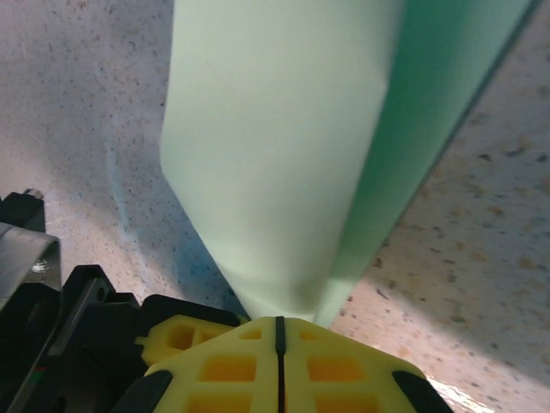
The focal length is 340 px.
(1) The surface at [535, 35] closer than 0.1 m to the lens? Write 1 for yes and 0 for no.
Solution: 1
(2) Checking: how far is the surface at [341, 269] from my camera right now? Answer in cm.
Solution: About 10.6 cm from the camera.
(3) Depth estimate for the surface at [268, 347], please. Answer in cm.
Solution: I'd say 7.2 cm.
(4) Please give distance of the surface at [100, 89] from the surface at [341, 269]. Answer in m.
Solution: It's about 0.166 m.
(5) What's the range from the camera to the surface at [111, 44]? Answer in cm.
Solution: Approximately 16.3 cm.
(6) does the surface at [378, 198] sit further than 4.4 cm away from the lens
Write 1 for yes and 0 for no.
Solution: 1
